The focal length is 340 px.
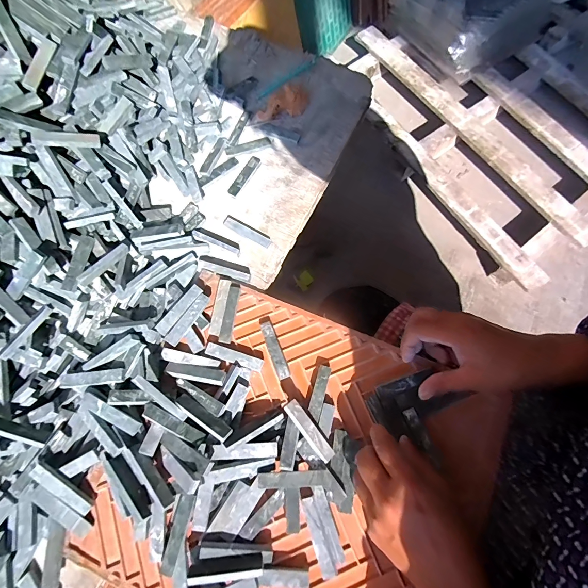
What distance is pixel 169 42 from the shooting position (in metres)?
0.480

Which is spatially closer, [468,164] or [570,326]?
[570,326]

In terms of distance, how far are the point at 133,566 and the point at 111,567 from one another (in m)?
0.018

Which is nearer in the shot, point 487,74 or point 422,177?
point 422,177

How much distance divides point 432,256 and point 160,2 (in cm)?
76.3

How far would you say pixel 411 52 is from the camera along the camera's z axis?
1.022m

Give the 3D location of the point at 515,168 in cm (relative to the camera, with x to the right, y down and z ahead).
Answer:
(56.9, -32.1, 88.5)

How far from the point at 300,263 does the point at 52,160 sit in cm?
59.8

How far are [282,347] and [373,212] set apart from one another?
2.149 ft

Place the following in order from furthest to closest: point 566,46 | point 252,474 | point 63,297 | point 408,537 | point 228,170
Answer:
point 566,46
point 228,170
point 63,297
point 252,474
point 408,537

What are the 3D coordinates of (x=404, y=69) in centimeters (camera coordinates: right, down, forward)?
(31.8, -64.5, 99.3)

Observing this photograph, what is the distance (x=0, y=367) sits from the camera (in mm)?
338

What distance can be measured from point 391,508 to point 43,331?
377 millimetres

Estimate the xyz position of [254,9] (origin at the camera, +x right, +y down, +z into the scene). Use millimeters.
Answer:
(-88, -628, 760)

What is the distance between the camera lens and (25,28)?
1.155ft

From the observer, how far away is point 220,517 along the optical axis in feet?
1.042

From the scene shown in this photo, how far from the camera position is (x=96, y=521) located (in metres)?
0.320

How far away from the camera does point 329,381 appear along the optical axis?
36.7cm

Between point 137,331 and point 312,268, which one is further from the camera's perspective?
point 312,268

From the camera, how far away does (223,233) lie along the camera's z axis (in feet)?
1.398

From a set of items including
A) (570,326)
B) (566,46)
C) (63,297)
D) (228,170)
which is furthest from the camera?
(566,46)

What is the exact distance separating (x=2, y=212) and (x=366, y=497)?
0.431m

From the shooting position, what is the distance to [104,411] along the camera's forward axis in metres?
0.334
